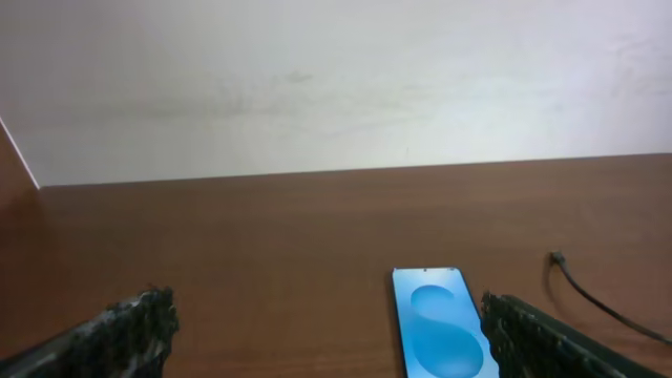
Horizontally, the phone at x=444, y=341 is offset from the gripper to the right.
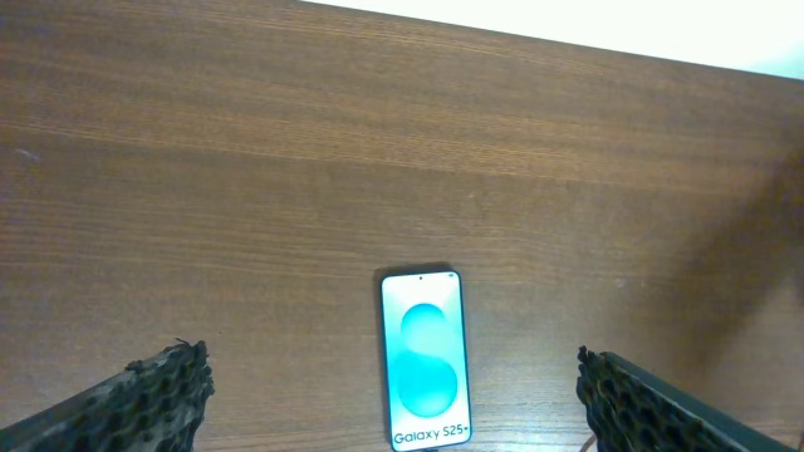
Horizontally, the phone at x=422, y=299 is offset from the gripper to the right.
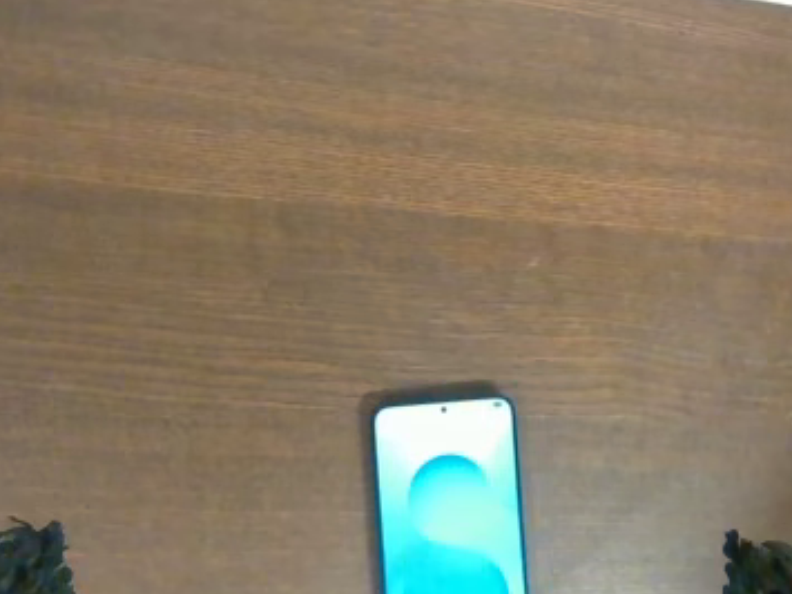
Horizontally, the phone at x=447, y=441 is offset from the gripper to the right.
